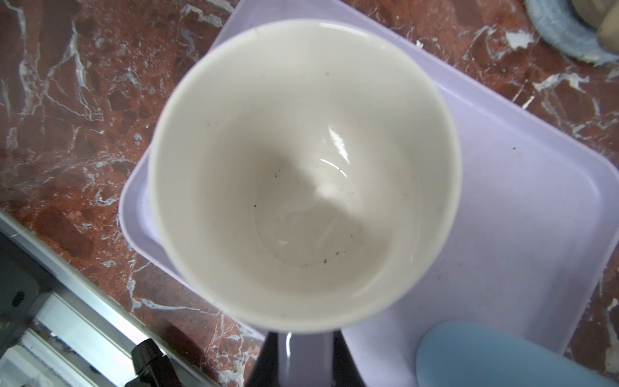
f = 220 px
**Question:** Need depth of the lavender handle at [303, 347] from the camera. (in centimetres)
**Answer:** 7.0 cm

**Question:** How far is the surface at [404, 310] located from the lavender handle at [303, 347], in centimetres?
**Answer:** 11.8 cm

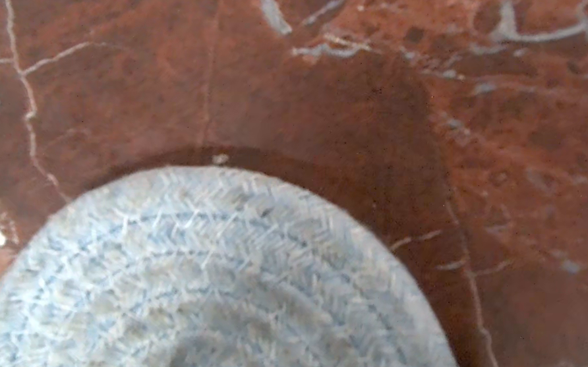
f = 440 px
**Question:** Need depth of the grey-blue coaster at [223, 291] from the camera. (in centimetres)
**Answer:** 9.6 cm

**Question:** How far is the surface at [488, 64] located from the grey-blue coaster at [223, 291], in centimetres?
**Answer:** 6.9 cm

